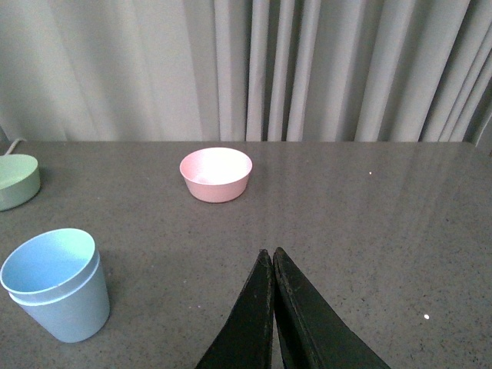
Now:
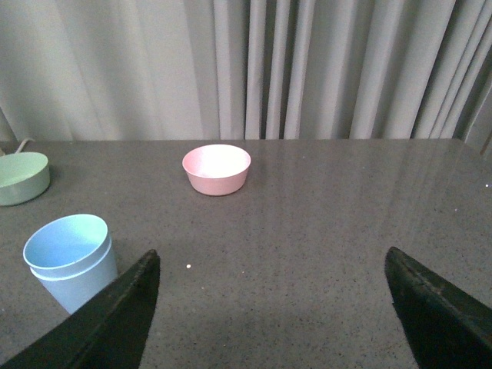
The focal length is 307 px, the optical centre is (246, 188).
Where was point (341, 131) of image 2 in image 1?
[346, 133]
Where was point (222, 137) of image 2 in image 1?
[222, 138]
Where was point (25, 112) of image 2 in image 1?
[17, 111]
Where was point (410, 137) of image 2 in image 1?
[418, 140]
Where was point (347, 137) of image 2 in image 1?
[352, 139]
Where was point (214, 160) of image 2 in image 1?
[214, 164]
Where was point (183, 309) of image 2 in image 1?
[178, 331]
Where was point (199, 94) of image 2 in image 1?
[198, 94]
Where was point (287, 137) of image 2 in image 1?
[290, 139]
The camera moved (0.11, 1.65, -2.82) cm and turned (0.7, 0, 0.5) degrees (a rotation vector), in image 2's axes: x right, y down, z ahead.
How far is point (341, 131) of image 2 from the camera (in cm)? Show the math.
Same point in image 1: (346, 133)
Lens distortion: small
With the camera's turn undone = (346, 133) rotated by (-0.7, 0, -0.5) degrees = (345, 136)
Disparity in y = 136 - 131 = 5 px, too small to triangulate
Depth ≈ 73.3 cm
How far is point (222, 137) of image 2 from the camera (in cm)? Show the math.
Same point in image 1: (222, 138)
Lens distortion: small
With the camera's turn undone = (222, 138) rotated by (-0.7, 0, -0.5) degrees = (222, 142)
Disparity in y = 142 - 137 = 5 px, too small to triangulate
Depth ≈ 71.3 cm
